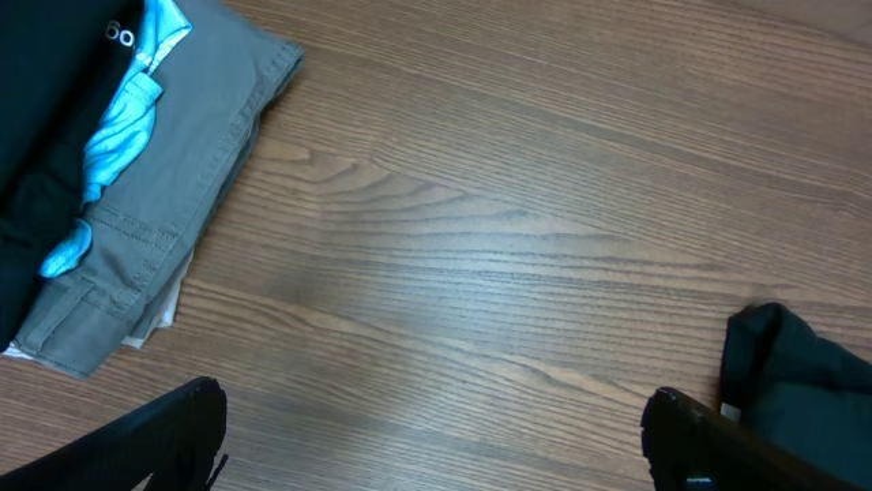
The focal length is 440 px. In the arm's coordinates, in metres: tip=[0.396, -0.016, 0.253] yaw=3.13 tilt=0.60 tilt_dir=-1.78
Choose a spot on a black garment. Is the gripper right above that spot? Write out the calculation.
Black garment: at (64, 62)
Spot straight below the gripper: (390, 331)
Gap right in the image ≈ -0.183 m
Gap up in the image ≈ 0.147 m
Image right, in the arm's axes = (cos(yaw), sin(yaw)) = (cos(3.13), sin(3.13)) = (-1.000, 0.012)
Image up, in the arm's axes = (-sin(yaw), cos(yaw)) = (-0.012, -1.000)
Move = gap right * image right + gap up * image up = -0.183 * (-1.000, 0.012) + 0.147 * (-0.012, -1.000) = (0.181, -0.149) m
Target = tip + move = (0.396, -0.016) + (0.181, -0.149) = (0.577, -0.165) m
Length of the move = sqrt(0.181^2 + (-0.149)^2) = 0.234 m
Lined up (within 0.02 m)? 0.234 >= 0.02, so no
